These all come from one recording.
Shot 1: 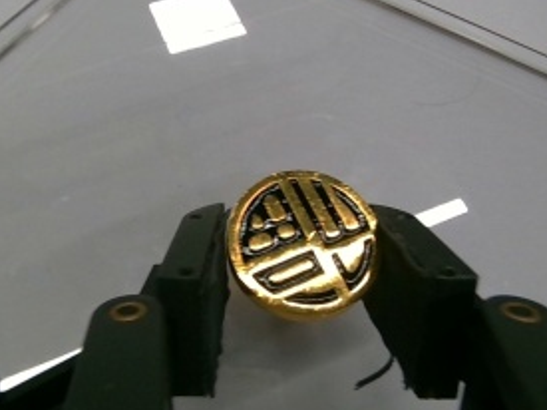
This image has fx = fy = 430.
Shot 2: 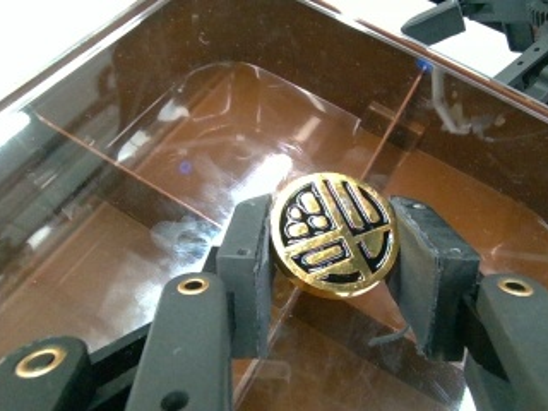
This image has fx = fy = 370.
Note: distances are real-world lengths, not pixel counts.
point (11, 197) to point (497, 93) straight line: 218 mm
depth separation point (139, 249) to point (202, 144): 31 mm
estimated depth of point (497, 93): 165 mm
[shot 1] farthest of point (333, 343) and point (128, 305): point (333, 343)
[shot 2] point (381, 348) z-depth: 162 mm
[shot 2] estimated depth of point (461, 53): 268 mm
